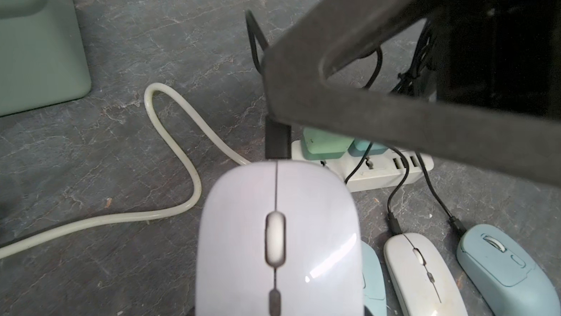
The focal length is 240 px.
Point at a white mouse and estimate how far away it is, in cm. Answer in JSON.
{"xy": [429, 298], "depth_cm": 20.5}
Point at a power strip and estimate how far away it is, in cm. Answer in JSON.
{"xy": [380, 173], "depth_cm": 24.2}
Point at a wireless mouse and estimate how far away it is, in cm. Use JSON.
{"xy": [510, 280], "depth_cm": 21.7}
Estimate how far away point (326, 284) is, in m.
0.072
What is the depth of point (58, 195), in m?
0.209
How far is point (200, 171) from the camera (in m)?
0.240
